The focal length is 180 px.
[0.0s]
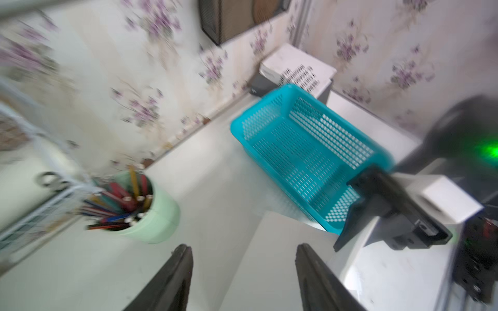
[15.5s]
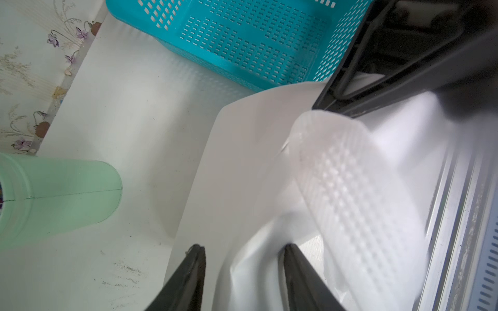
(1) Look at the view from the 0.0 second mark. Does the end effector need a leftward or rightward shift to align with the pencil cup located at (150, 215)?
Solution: left
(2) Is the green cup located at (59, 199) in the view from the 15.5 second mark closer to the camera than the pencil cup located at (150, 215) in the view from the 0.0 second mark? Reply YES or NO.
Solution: YES
